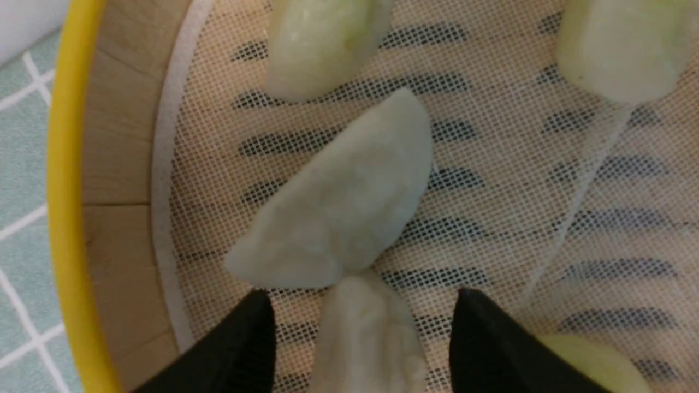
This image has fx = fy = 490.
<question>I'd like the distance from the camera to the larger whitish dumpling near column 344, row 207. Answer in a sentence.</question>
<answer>The depth is 12.0 centimetres.</answer>
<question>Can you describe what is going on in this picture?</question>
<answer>Several pale, dumpling-like pieces rest on a mesh liner inside a round container with a yellow rim. Two dark gripper fingers reach in from the bottom, on either side of one of the pieces. A bluish-green surface shows outside the container on the left.</answer>
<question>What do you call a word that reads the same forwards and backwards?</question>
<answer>A word that reads the same in both directions is called a palindrome.</answer>
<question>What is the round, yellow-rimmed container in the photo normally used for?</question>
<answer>It looks like a steamer basket, which is normally used for cooking food with steam.</answer>
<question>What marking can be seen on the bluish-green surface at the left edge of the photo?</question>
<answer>Pale crossing lines</answer>
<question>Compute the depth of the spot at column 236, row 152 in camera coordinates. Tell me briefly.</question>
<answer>Somewhere near 13.6 centimetres.</answer>
